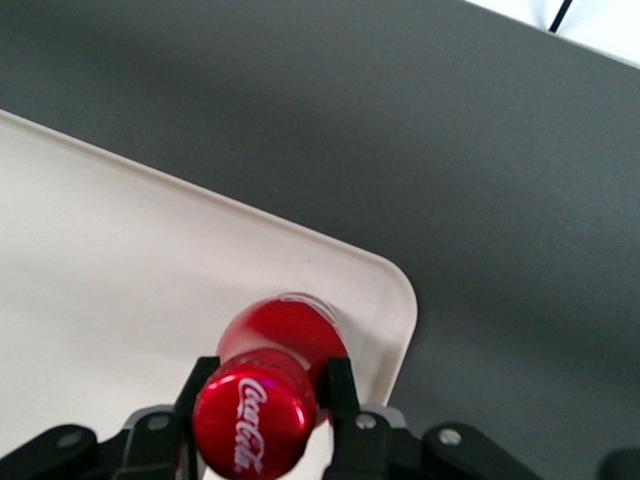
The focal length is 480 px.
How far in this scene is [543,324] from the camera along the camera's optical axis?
0.314 m

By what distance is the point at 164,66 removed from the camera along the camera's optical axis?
0.308 metres

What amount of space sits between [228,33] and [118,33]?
0.241 feet

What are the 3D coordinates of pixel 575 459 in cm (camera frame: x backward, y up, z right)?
(-31.1, -13.7, 15.9)

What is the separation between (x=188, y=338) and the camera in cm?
29.9

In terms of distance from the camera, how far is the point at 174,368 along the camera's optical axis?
298 millimetres

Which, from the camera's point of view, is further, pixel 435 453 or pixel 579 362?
pixel 579 362

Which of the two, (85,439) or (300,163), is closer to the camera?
(85,439)

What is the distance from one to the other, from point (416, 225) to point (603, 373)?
0.493 feet

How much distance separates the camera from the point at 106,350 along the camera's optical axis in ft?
0.968

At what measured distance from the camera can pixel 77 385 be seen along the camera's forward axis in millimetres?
293

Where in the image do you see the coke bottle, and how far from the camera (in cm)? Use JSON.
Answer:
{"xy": [267, 399], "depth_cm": 11.1}

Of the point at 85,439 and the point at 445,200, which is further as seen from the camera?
the point at 445,200

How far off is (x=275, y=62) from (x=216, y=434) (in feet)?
0.848

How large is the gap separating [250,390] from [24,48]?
31.1cm

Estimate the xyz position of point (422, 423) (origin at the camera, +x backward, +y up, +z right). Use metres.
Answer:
(-0.307, -0.114, 0.064)

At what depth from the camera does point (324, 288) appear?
12.06 inches

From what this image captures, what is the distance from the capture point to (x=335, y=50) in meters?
0.315
